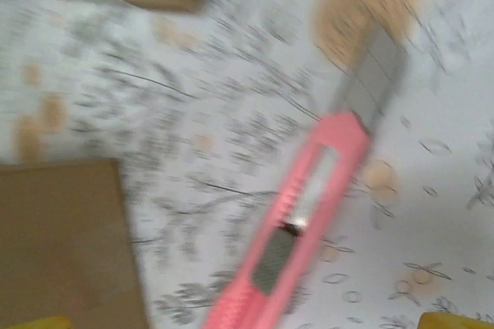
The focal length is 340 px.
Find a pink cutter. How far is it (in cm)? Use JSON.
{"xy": [244, 315], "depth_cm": 17.9}
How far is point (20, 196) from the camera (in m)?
0.16
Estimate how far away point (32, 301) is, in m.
0.17
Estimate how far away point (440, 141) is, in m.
0.13
